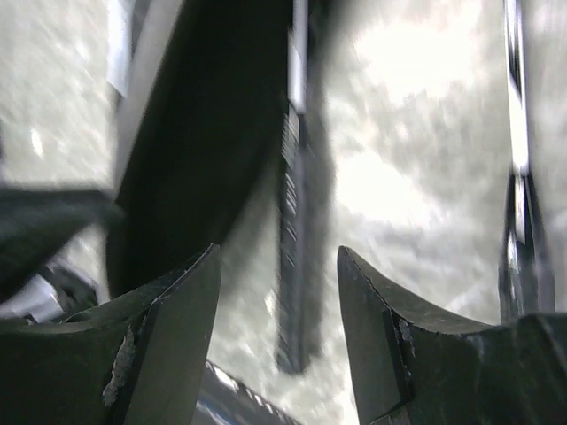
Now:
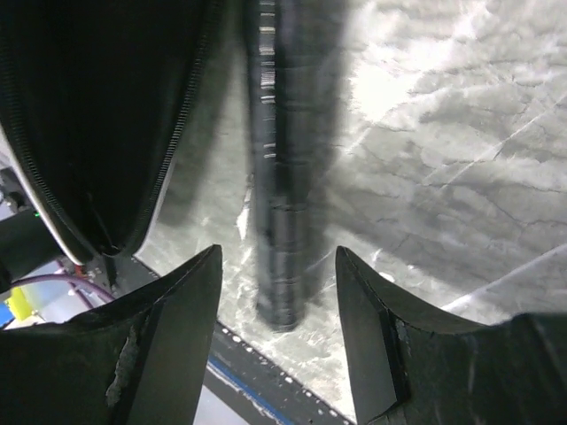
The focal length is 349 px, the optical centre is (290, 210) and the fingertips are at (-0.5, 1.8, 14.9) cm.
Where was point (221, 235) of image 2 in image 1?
[253, 313]
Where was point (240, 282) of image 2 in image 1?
[264, 346]
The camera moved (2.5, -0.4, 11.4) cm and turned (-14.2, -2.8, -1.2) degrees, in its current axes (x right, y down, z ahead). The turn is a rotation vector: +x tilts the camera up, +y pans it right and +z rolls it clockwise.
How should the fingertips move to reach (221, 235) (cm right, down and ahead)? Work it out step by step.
Same point in image 1: (253, 313)
Lens distortion: small
With the camera's turn undone = (253, 313) rotated by (14.2, 2.8, 1.2) degrees = (270, 223)
Shift in x = 270 - 221 = 49 px
Pixels from centre = 270 - 290 = -20 px
Depth = (focal length · move right - pixels from centre · move ahead) / shift = (349 · 2.5 - (-20) · 11.4) / 49 = (872.5 - (-228)) / 49 = 1100.5 / 49 = 22.5 cm
Right of the camera = (x - centre x) · depth / focal length = (221 - 290) · 22.5 / 349 = -4.4 cm
Down from the camera = (y - centre y) · depth / focal length = (235 - 210) · 22.5 / 349 = 1.6 cm
Offset = (right, down, depth) - fingertips = (-4.4, 1.6, 22.5) - (-0.5, 1.8, 14.9) = (-3.9, -0.2, 7.6) cm
Is that point where the fingertips would close? no
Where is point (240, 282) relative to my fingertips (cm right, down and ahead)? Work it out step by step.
Same point in image 1: (264, 346)
Lens distortion: small
With the camera's turn undone = (264, 346) rotated by (14.2, 2.8, 1.2) degrees = (280, 253)
Shift in x = 280 - 240 = 40 px
Pixels from centre = 280 - 290 = -10 px
Depth = (focal length · move right - pixels from centre · move ahead) / shift = (349 · 2.5 - (-10) · 11.4) / 40 = (872.5 - (-114)) / 40 = 986.5 / 40 = 24.7 cm
Right of the camera = (x - centre x) · depth / focal length = (240 - 290) · 24.7 / 349 = -3.5 cm
Down from the camera = (y - centre y) · depth / focal length = (282 - 210) · 24.7 / 349 = 5.1 cm
Offset = (right, down, depth) - fingertips = (-3.5, 5.1, 24.7) - (-0.5, 1.8, 14.9) = (-3.0, 3.3, 9.8) cm
Is that point where the fingertips would close? no
